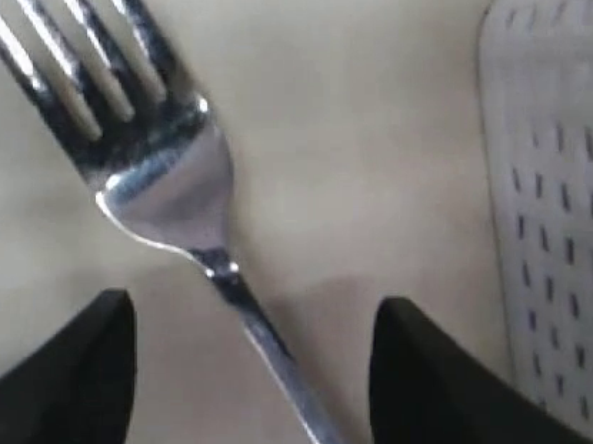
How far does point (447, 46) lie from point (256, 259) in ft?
0.177

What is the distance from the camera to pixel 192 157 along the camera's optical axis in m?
0.127

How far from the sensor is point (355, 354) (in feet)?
0.477

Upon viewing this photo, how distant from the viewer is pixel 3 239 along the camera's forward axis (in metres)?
0.122

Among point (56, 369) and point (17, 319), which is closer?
point (56, 369)

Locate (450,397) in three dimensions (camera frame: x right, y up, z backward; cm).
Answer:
(1.8, -2.1, -8.8)

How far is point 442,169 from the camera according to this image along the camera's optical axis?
14.0 cm

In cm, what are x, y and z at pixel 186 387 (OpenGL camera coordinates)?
(-2.1, -3.2, -13.8)

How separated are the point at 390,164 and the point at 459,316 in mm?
37

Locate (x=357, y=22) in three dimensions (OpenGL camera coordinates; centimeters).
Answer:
(1.1, 3.6, -12.7)

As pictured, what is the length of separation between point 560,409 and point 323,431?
0.147 ft

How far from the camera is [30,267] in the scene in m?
0.124

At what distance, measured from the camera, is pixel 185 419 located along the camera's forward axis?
0.139 meters

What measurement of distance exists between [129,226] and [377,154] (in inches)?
1.91

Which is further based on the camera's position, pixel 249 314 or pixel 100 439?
pixel 249 314

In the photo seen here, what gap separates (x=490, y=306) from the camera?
15.2 cm

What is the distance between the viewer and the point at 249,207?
0.131 meters

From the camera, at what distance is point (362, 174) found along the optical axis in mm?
135

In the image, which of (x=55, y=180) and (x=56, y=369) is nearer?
(x=56, y=369)

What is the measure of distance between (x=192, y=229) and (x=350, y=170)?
32 millimetres

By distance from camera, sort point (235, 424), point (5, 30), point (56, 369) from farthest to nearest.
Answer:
point (235, 424), point (5, 30), point (56, 369)

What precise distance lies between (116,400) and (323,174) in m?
0.055

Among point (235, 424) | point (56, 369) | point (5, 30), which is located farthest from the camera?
point (235, 424)
